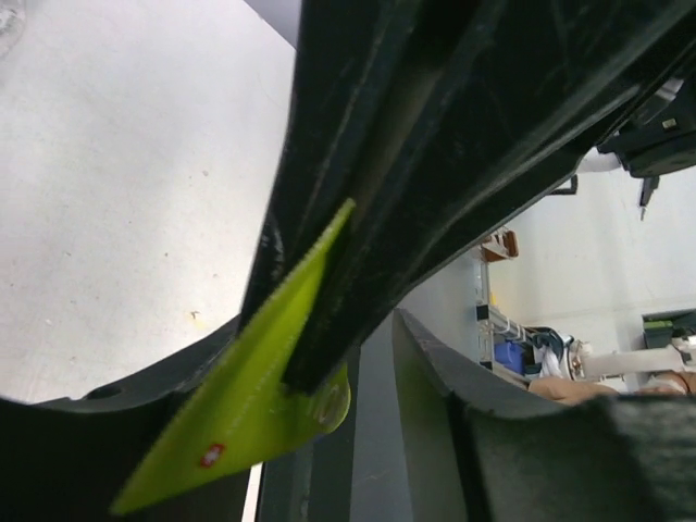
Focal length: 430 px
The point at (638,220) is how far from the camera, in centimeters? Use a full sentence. Relative to the camera, the point at (638,220) sits at a depth of 204.2 centimeters.
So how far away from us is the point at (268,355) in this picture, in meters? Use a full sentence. The distance between the lens and the point at (268,355) is 0.065 meters.
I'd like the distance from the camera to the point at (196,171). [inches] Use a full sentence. The distance from the camera to the point at (196,171) is 17.2 inches.
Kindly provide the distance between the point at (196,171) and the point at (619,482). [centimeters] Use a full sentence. Between the point at (196,171) and the point at (619,482), the distance is 45.6 centimeters.
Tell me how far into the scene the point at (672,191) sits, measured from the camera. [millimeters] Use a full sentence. The point at (672,191) is at a depth of 1980 millimeters.
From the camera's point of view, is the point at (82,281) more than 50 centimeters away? No.
